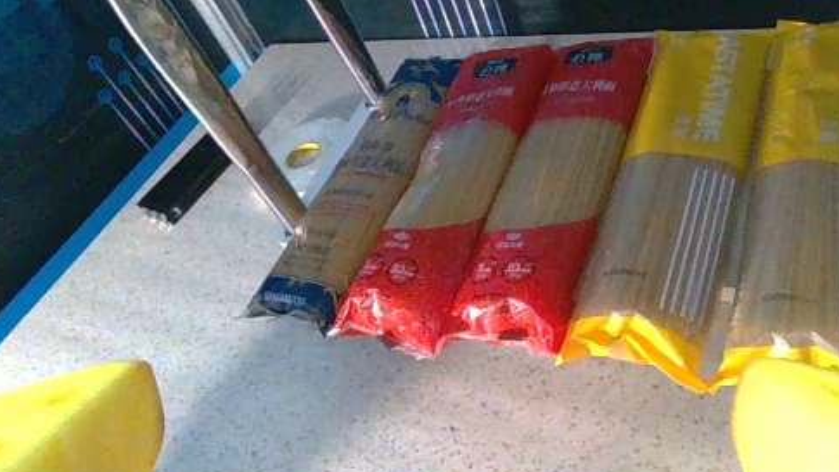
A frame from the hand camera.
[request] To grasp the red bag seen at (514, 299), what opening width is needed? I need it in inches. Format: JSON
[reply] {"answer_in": 3}
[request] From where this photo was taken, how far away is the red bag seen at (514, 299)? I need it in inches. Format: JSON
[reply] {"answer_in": 15}
